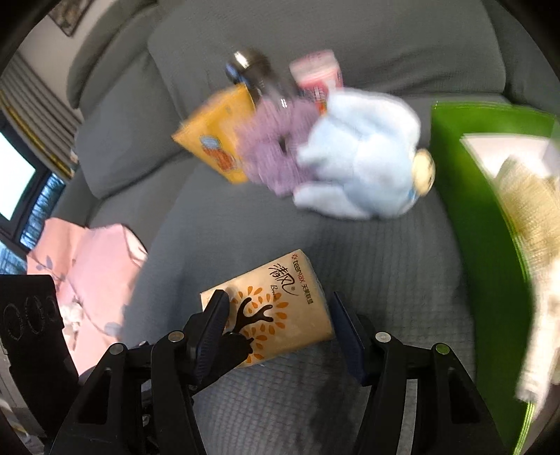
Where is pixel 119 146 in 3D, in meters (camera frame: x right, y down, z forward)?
(-0.449, -0.261, 0.450)

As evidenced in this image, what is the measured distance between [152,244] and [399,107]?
405 mm

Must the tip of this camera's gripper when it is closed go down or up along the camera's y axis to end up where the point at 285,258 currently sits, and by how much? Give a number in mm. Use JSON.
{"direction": "up", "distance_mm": 25}

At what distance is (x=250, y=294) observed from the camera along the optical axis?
0.376ft

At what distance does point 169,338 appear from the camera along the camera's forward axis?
7.2 centimetres

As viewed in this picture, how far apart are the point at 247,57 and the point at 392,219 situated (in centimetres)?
29.0

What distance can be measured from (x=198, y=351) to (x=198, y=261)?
193 millimetres

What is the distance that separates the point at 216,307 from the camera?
97 mm

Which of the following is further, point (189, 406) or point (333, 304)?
point (333, 304)

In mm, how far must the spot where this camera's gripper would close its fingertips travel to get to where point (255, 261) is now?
85

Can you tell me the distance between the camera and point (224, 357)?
96 millimetres

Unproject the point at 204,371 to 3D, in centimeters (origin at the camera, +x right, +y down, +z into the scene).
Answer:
(-2.9, 5.3, 7.1)

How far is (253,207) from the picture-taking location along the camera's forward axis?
255mm

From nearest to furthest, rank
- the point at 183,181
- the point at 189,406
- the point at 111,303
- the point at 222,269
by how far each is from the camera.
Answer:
the point at 189,406 → the point at 222,269 → the point at 111,303 → the point at 183,181

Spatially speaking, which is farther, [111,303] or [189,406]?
[111,303]

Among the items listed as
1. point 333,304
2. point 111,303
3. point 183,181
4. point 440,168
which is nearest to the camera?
point 333,304

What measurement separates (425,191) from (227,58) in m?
0.36

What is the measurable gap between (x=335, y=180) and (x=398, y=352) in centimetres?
13.0

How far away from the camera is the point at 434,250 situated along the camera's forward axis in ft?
0.44

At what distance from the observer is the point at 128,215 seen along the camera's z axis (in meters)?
0.45

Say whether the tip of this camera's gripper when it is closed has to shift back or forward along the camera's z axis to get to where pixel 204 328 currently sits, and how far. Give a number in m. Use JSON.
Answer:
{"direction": "back", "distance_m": 0.048}

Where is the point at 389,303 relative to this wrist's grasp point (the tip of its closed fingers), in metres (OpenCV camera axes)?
(0.078, 0.010, 0.005)

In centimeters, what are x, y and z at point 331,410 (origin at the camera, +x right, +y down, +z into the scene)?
(3.7, 11.9, 11.1)

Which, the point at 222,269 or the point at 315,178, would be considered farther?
the point at 222,269

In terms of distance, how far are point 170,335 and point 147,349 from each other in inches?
0.53

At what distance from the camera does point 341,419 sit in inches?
4.10

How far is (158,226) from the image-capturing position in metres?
0.38
